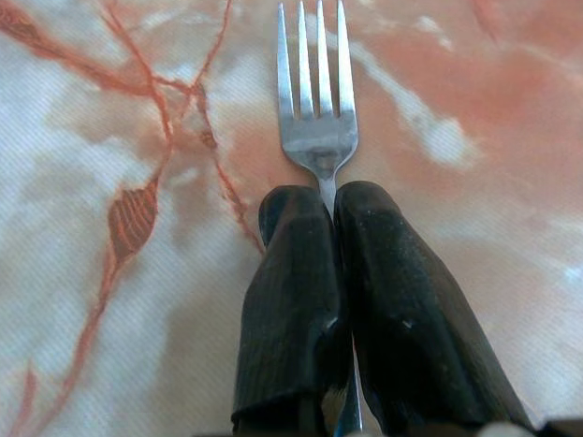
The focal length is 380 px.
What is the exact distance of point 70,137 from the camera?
0.383 feet

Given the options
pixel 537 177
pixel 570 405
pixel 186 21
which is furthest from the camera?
pixel 186 21

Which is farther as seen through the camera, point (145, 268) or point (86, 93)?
point (86, 93)

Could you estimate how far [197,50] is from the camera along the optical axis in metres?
0.13

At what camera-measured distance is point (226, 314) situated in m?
0.10

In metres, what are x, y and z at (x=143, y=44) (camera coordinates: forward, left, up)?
(0.131, 0.053, 0.062)

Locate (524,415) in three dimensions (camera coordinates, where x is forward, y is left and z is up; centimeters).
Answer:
(6.0, -3.8, -3.2)

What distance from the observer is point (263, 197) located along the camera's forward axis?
4.22 inches

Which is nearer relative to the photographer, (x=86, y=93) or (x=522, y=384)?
(x=522, y=384)

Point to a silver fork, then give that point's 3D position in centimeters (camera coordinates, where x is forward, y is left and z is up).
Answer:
(318, 138), at (11.7, -0.9, 2.5)

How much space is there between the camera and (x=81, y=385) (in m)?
0.09

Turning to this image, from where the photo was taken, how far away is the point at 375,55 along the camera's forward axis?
0.411 feet

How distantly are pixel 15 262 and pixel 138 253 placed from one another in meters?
0.03

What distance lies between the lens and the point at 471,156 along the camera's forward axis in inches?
4.34

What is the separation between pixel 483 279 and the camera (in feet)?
0.32

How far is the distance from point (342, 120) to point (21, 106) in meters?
0.11

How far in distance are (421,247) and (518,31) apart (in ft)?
0.33
